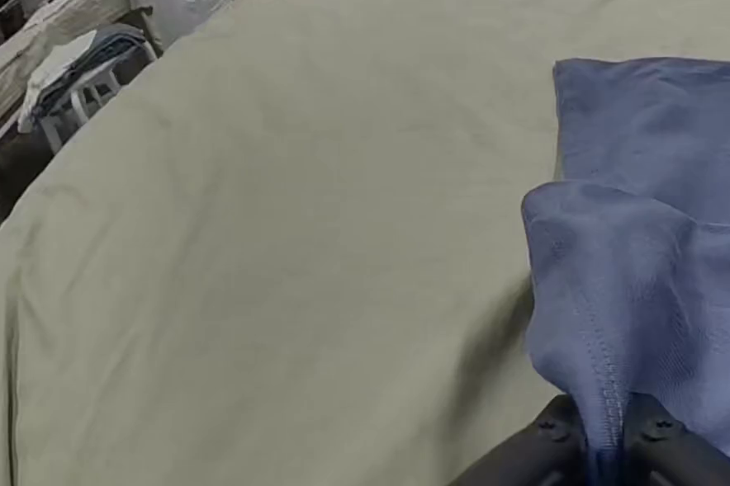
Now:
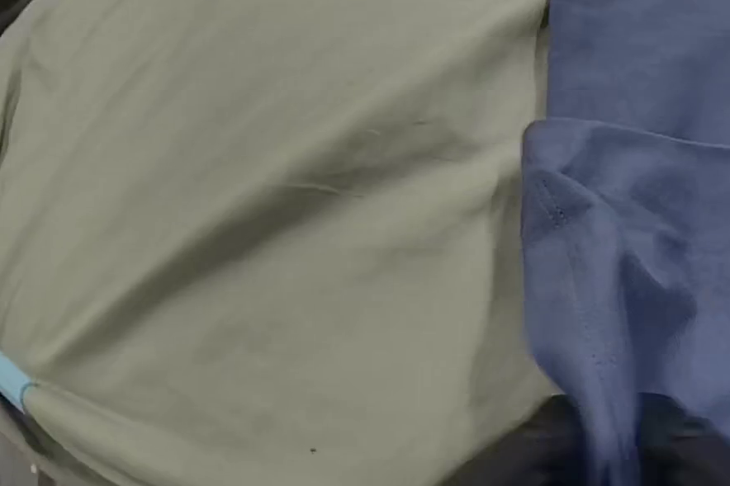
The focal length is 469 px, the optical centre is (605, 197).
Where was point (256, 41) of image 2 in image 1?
[228, 346]
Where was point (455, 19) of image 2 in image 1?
[423, 329]
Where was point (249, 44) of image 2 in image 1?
[222, 350]
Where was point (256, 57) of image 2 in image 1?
[230, 372]
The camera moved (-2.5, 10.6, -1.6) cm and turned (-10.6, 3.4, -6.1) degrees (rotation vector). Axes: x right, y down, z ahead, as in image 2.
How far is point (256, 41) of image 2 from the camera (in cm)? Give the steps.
Same point in image 1: (228, 346)
Lens distortion: too large to triangulate
Depth ≈ 19.7 cm
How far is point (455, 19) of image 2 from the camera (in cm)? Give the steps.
Same point in image 1: (423, 329)
Lens distortion: too large to triangulate
Depth ≈ 22.2 cm
